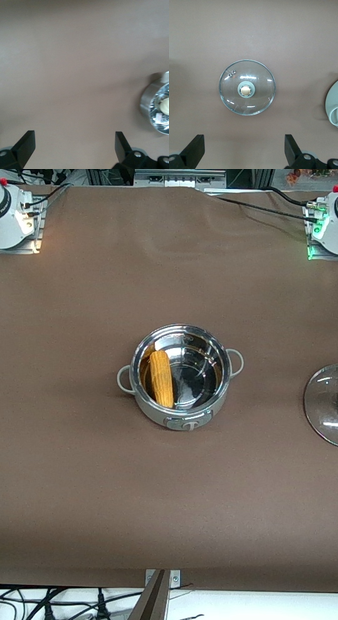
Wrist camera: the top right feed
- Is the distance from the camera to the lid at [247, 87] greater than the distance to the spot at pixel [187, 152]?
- Yep.
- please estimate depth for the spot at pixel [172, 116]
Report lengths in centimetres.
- 60.8 centimetres.
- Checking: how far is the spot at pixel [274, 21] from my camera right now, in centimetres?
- 53.7 centimetres.
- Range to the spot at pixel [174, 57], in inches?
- 22.3 inches.
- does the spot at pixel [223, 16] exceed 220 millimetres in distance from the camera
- Yep.
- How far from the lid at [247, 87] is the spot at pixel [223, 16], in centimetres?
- 29.7 centimetres.
